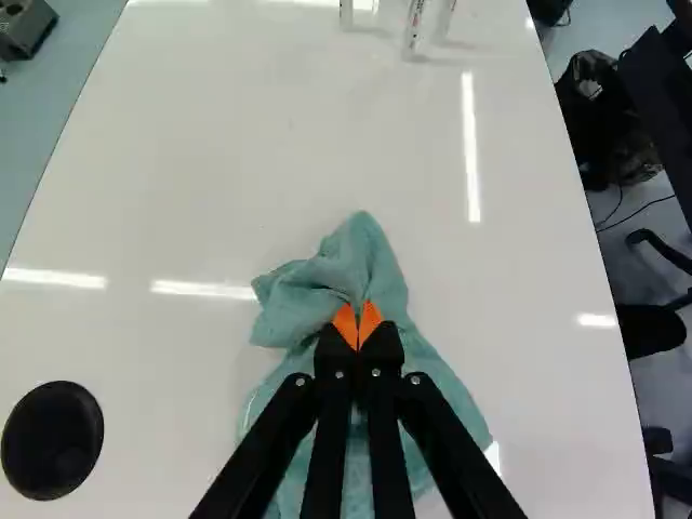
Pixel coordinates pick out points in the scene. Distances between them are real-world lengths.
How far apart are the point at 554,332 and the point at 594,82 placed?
1.156m

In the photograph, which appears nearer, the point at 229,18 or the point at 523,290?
the point at 523,290

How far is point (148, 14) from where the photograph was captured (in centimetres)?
34.3

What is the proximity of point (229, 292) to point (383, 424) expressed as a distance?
19.1 cm

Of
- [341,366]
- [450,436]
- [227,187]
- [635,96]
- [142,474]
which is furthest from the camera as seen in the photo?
[635,96]

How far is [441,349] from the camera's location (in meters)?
0.233

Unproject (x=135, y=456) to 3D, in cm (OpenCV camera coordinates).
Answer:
(-17.4, 14.8, 19.8)

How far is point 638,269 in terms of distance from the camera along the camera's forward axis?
1120 millimetres

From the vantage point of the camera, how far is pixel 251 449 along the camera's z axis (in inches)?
3.70

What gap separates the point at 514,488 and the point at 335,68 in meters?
0.476

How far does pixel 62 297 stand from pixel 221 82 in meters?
0.287

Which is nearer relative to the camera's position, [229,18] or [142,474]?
[142,474]

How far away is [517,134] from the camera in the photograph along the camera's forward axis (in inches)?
12.23

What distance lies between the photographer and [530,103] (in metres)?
0.327

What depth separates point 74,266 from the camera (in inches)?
9.42

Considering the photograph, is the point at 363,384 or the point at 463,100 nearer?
the point at 363,384

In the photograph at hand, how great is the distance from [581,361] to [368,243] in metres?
0.227

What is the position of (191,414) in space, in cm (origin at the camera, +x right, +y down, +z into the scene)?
(-13.4, 11.9, 20.9)

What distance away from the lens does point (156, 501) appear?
7.47 inches

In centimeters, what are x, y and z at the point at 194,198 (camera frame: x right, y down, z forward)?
(-16.8, -7.3, 26.5)

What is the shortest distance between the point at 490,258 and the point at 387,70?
0.892ft

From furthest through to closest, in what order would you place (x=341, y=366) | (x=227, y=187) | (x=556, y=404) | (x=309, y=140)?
(x=309, y=140) → (x=227, y=187) → (x=556, y=404) → (x=341, y=366)

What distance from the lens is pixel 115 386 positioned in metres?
0.212
